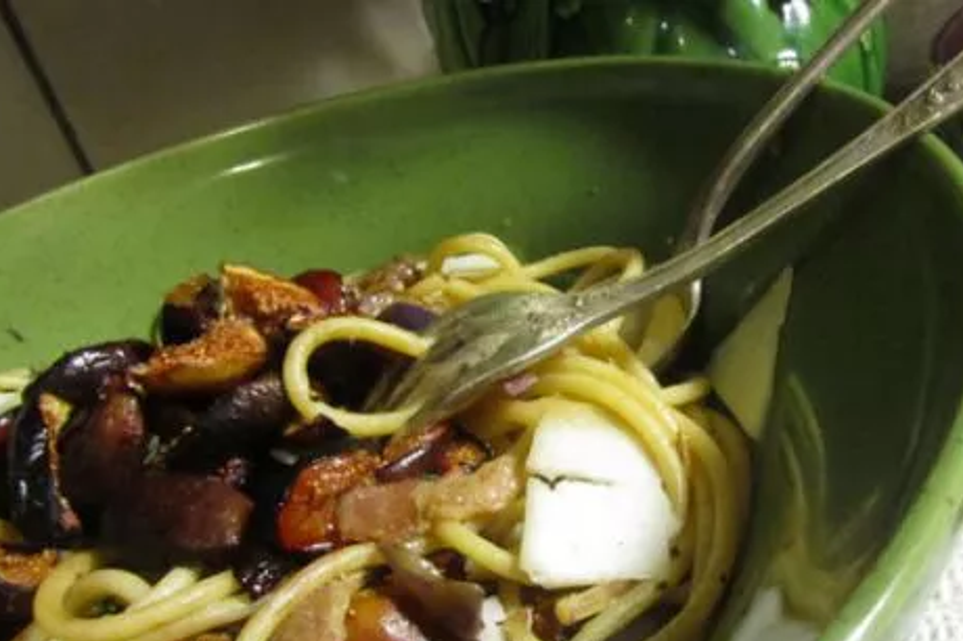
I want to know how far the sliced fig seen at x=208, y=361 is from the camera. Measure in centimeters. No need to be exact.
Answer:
Close to 48 centimeters.
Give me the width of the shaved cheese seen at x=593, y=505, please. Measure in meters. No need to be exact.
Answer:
Just about 0.03 meters.
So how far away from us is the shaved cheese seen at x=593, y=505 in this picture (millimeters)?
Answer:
452 millimeters or so.
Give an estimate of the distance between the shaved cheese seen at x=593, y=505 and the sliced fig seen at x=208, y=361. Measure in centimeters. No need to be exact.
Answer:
Close to 10 centimeters.
